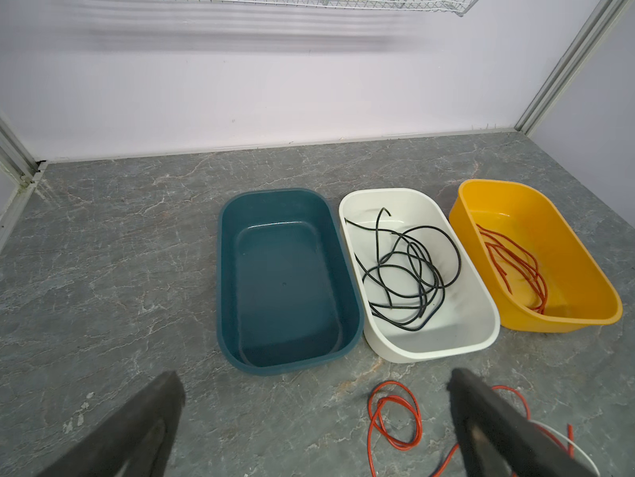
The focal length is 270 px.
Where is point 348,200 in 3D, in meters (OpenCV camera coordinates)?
(0.048, -0.056, 0.423)

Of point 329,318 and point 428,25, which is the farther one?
point 428,25

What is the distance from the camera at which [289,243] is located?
0.432 m

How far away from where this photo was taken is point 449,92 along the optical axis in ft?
2.128

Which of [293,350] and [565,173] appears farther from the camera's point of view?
[565,173]

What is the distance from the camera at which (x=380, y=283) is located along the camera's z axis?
15.51 inches

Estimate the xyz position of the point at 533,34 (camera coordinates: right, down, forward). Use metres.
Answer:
(0.475, -0.419, 0.597)

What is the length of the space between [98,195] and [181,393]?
1.663 ft

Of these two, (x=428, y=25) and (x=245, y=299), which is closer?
(x=245, y=299)

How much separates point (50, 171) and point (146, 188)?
182mm

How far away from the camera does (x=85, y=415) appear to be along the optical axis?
28.1 centimetres

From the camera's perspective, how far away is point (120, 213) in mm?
439

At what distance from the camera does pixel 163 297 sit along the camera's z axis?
363 millimetres

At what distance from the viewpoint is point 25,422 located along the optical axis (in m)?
0.272

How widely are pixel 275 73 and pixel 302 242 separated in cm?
32.3

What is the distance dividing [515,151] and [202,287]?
76.8cm

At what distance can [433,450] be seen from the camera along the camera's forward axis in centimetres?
29.8
